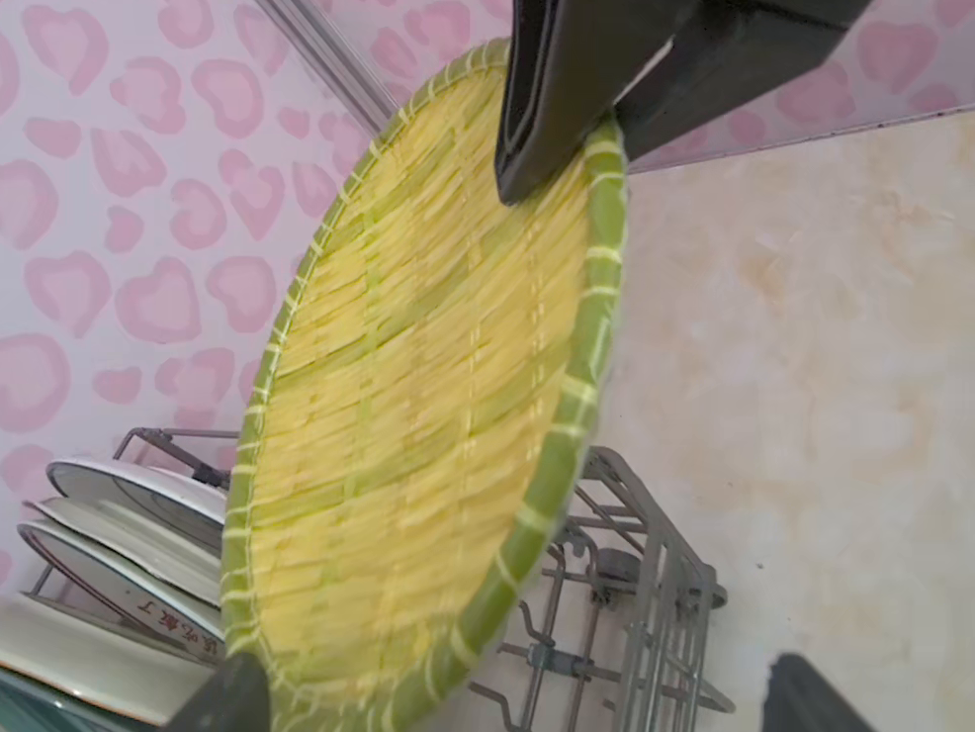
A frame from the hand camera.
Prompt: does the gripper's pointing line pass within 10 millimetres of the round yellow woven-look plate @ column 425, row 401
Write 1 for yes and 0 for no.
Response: 0

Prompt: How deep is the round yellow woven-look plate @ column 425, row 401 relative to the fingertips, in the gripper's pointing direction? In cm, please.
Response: 8.8

